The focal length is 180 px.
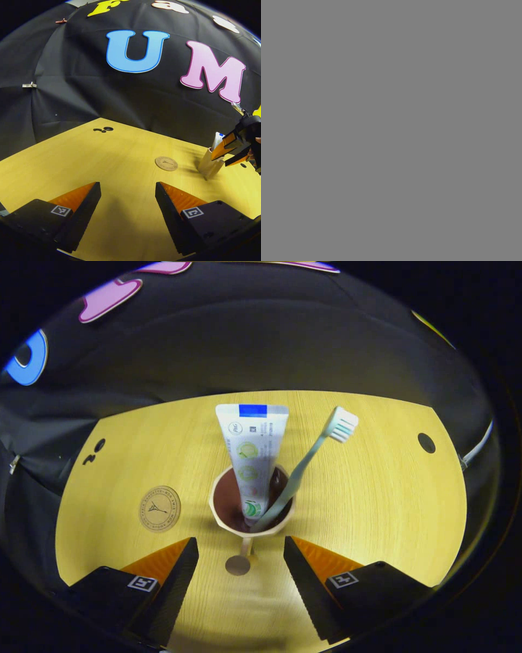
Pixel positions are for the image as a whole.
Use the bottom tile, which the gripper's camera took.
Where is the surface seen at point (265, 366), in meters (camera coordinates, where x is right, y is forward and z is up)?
(0.014, 0.278, 0.185)

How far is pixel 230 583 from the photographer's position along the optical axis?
0.577 ft

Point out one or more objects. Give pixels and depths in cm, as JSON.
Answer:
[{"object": "bench", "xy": [378, 506], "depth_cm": 21.2}, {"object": "cup", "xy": [227, 499], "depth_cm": 17.6}, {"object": "coaster", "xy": [159, 508], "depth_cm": 24.4}, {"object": "toothpaste", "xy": [251, 463], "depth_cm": 14.3}]

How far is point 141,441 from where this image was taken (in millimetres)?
344

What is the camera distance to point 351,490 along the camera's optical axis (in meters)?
0.233

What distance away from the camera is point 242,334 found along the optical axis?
0.652 feet

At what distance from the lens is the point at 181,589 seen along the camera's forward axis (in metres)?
0.069

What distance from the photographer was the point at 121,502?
10.15 inches

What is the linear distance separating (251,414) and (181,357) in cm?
24.1

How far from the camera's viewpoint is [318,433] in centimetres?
29.6

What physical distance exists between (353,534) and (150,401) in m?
0.549

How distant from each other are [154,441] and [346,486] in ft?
1.278

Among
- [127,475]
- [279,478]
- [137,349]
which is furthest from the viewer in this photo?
[127,475]

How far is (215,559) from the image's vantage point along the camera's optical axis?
197mm

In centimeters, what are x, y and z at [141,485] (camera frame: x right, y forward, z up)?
(-22.8, 27.6, -6.1)

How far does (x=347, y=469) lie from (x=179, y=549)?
25.4 centimetres

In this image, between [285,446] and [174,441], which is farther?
[174,441]

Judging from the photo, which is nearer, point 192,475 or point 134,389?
point 192,475
